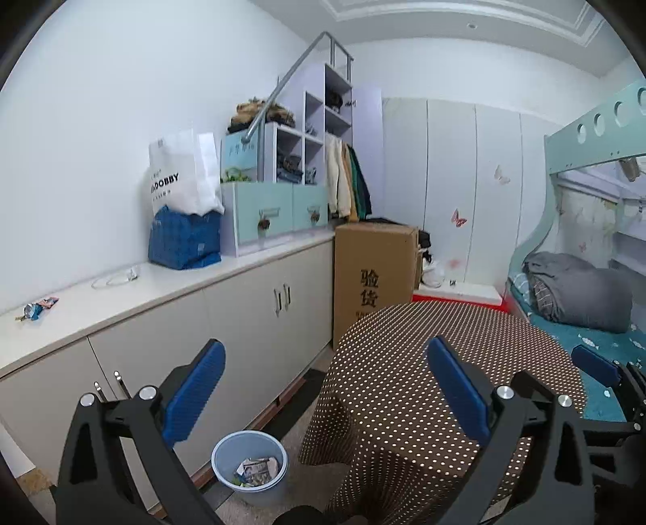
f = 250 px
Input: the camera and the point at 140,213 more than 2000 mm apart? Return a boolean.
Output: false
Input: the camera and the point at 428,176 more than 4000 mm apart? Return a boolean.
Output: false
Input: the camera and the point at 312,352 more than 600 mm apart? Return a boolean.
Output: true
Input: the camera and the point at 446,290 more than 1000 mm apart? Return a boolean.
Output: true
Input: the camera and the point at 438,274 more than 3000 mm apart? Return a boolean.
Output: false
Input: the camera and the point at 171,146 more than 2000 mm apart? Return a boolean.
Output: false
